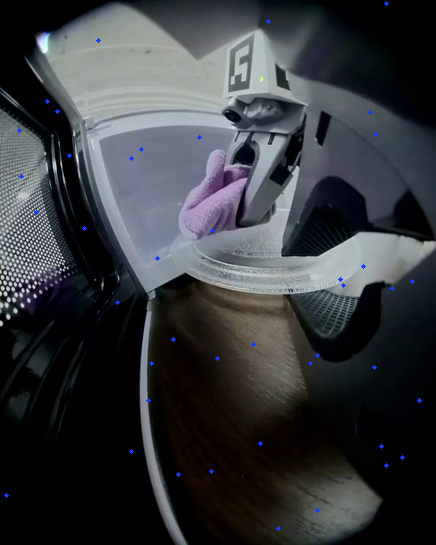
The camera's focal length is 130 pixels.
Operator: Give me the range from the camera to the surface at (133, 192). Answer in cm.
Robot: Somewhere near 29cm.
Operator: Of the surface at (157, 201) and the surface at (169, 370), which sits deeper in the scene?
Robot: That's the surface at (157, 201).
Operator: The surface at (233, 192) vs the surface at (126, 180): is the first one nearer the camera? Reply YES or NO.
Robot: YES
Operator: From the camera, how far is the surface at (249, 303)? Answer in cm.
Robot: 12cm, roughly.
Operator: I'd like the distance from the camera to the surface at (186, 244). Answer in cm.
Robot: It's 15cm away.
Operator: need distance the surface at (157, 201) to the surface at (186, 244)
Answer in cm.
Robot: Close to 31cm.
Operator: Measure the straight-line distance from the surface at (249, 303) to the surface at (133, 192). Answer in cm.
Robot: About 41cm.
